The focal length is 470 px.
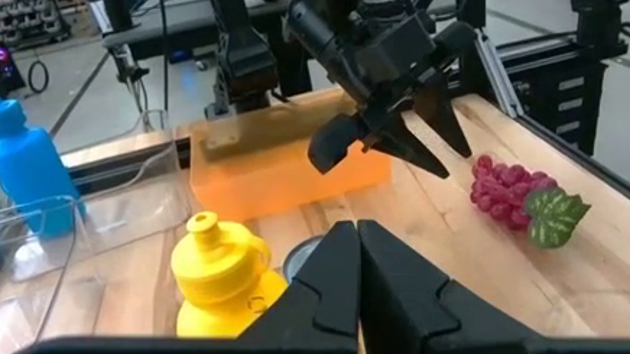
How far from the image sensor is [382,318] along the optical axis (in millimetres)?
80

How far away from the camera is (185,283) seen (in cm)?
25.0

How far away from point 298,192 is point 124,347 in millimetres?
547

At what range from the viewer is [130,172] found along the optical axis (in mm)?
736

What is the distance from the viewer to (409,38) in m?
0.357

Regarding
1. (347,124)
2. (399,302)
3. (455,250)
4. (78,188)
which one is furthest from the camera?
(78,188)

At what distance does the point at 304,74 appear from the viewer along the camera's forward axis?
3.422 ft

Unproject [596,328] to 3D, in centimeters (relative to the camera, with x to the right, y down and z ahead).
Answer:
(22.3, 12.0, 37.4)

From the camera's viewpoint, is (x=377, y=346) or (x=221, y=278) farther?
(x=221, y=278)

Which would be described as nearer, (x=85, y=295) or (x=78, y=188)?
(x=85, y=295)

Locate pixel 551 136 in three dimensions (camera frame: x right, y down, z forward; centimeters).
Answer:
(31.5, -5.4, 61.9)

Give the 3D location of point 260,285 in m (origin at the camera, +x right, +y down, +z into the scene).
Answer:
(-0.031, 0.061, 0.268)

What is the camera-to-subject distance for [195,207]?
63.0 centimetres

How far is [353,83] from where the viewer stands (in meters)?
0.411

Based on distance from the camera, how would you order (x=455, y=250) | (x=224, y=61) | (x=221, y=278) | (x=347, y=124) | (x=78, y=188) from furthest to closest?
(x=78, y=188) > (x=224, y=61) > (x=455, y=250) > (x=347, y=124) > (x=221, y=278)

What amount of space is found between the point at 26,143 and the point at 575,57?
2.729ft

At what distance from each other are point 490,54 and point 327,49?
1.330 feet

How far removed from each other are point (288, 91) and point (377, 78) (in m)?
0.675

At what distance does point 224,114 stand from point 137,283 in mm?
313

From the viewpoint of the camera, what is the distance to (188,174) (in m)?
0.717

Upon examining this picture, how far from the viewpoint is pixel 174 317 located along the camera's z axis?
0.470m

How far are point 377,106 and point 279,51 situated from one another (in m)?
0.647

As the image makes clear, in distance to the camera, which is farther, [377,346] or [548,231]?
[548,231]
